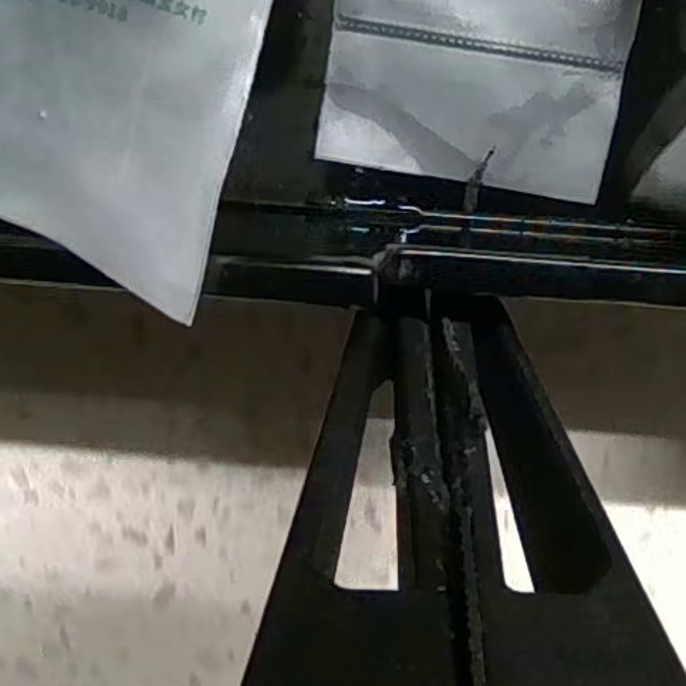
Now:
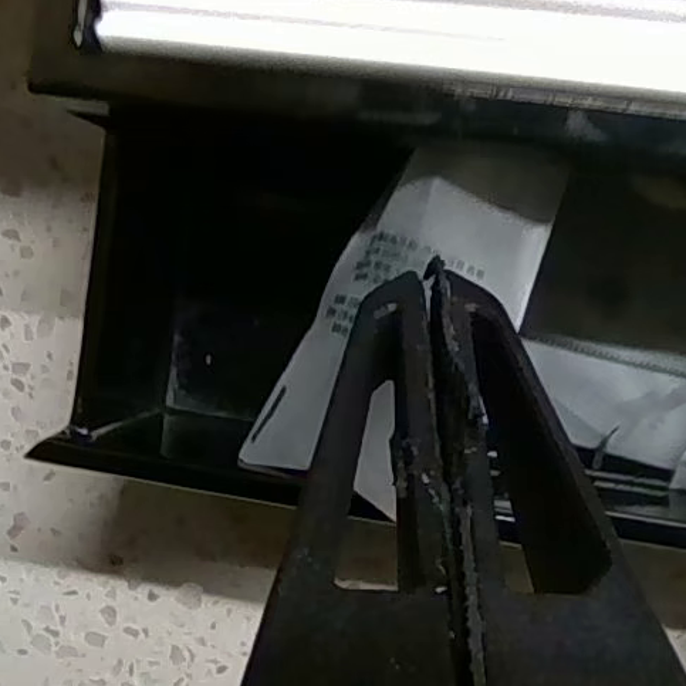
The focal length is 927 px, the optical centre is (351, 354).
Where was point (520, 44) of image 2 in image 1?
out of view
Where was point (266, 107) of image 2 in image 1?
out of view
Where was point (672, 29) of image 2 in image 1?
out of view
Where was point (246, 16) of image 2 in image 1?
out of view
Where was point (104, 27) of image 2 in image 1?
out of view
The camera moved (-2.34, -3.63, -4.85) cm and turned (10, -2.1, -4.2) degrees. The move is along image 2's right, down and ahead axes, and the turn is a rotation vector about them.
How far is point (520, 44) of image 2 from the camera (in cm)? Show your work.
Same point in image 1: out of view, so can't triangulate
Estimated depth: about 12.9 cm
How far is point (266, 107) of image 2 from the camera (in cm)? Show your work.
Same point in image 1: out of view, so can't triangulate
Estimated depth: about 13.5 cm
